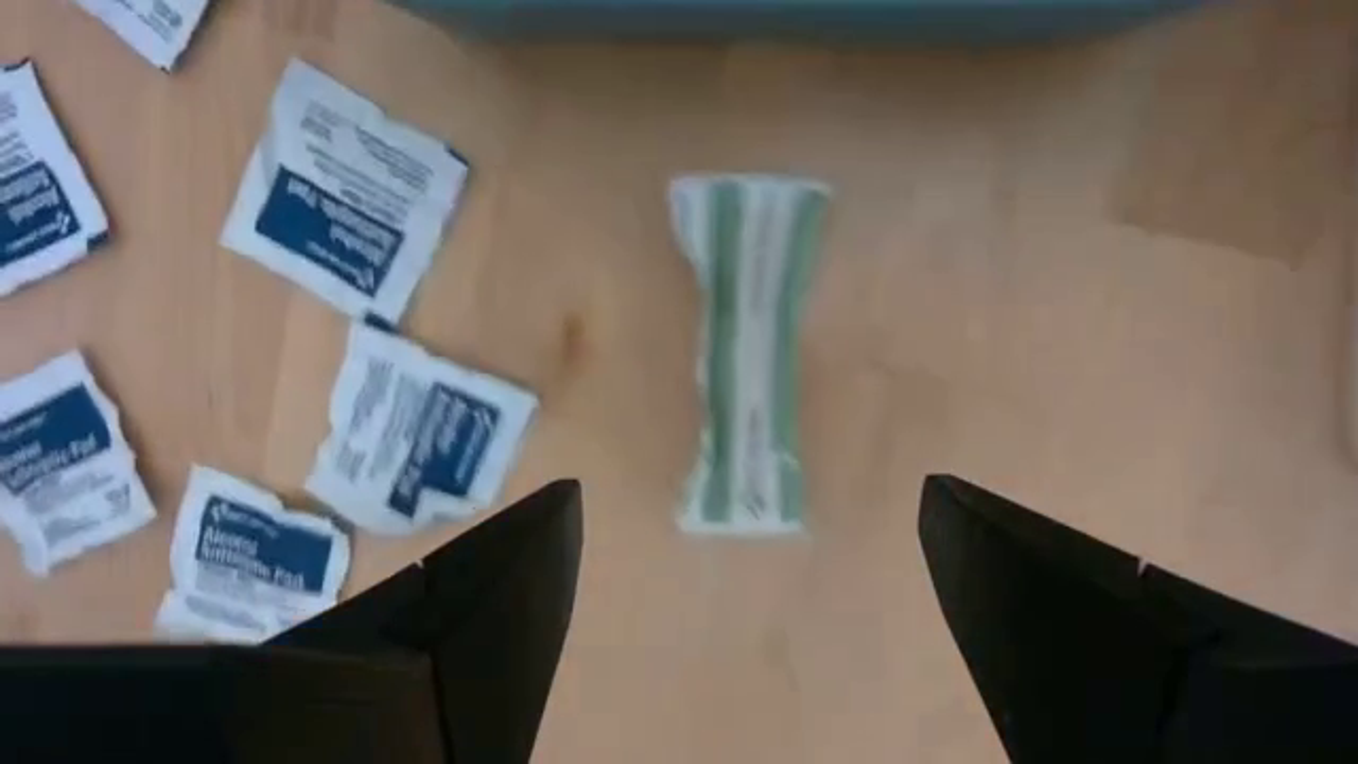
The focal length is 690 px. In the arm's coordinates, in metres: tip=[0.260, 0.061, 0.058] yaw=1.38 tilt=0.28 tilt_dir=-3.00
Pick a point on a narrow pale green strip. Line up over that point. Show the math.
Narrow pale green strip: pixel (747, 349)
Going straight down, the gripper lands at: (748, 439)
Error right in the picture ≈ 0.000 m
Error up in the picture ≈ 0.021 m
Picture right, in the arm's axes = (cos(yaw), sin(yaw)) = (cos(1.38), sin(1.38)) = (0.190, 0.982)
Picture up, in the arm's axes = (-sin(yaw), cos(yaw)) = (-0.982, 0.190)
Move = error right × picture right + error up × picture up = 0.000 × (0.190, 0.982) + 0.021 × (-0.982, 0.190) = (-0.021, 0.004) m
New position = tip + move = (0.260, 0.061) + (-0.021, 0.004) = (0.239, 0.065) m
Length of the move = √((-0.021)² + 0.004²) = 0.021 m
Lined up to begin with (within 0.02 m)? 0.021 ≥ 0.02, so no
